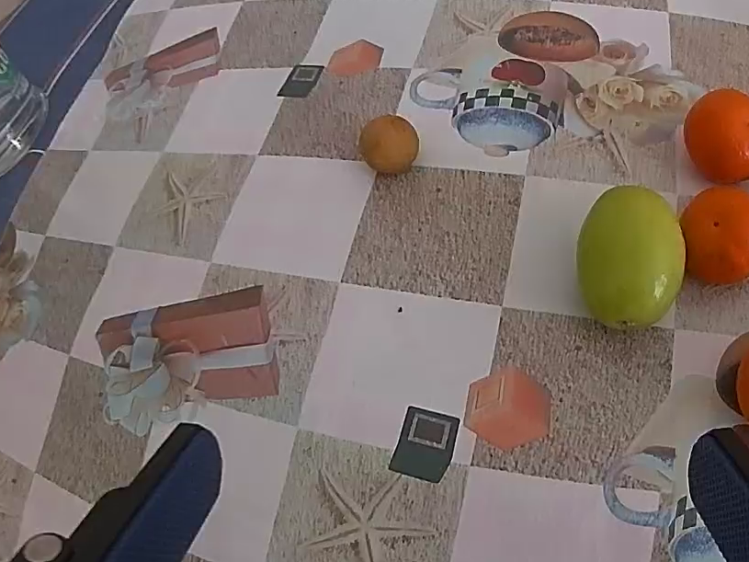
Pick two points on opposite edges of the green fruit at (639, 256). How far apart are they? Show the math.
Actual size ≈ 3.8 cm
Edge pixels: (576, 256), (684, 256)
Size in pixels = 684 - 576 = 108 px
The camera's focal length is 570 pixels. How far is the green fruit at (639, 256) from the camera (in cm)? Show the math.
Depth = focal length × actual size / size in pixels = 570 × 3.8 / 108 = 20.1 cm
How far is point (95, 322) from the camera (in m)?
0.24
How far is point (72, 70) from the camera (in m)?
0.35
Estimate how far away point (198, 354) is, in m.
0.22
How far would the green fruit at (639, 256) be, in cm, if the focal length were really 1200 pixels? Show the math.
Depth = focal length × actual size / size in pixels = 1200 × 3.8 / 108 = 42.2 cm
